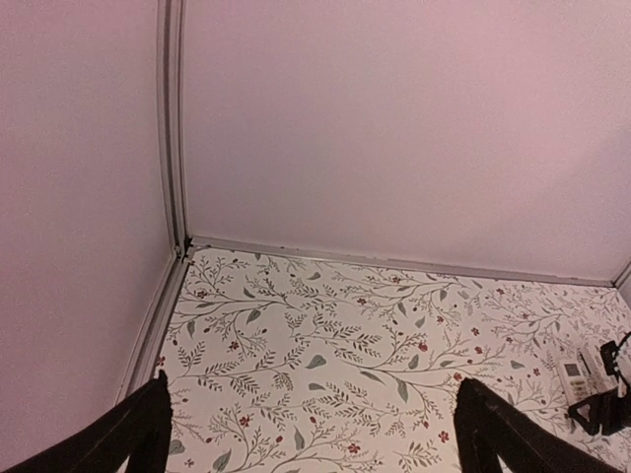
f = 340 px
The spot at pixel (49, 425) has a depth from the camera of 20.9cm.
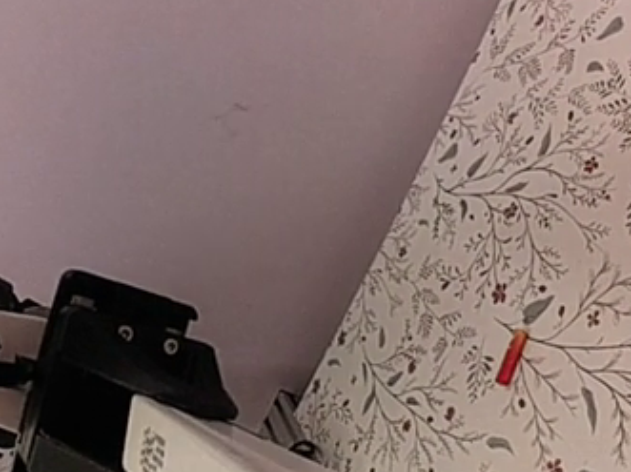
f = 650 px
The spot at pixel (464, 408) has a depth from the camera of 49.2cm.
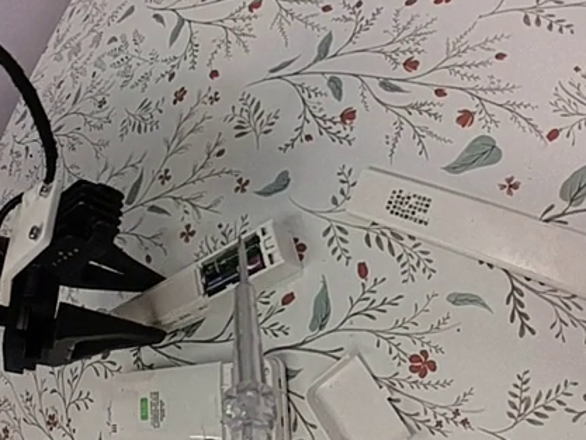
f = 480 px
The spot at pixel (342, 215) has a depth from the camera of 28.3cm.
